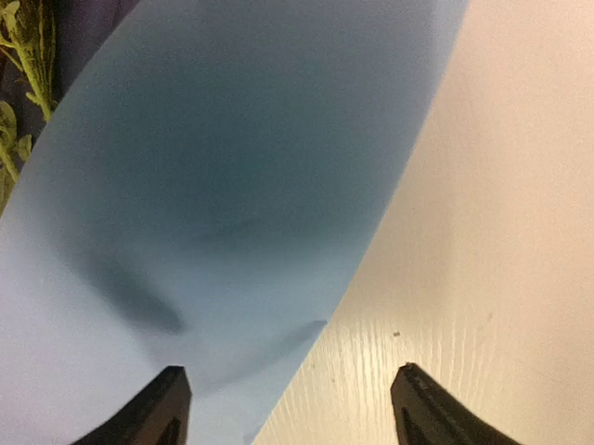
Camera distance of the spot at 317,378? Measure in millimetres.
144 mm
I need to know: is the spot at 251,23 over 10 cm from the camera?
Yes
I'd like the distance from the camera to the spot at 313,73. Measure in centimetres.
12.9 cm
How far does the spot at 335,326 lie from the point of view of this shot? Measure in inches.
5.5 in
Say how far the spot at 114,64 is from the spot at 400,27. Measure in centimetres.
14.9 cm
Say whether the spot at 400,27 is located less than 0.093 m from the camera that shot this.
No
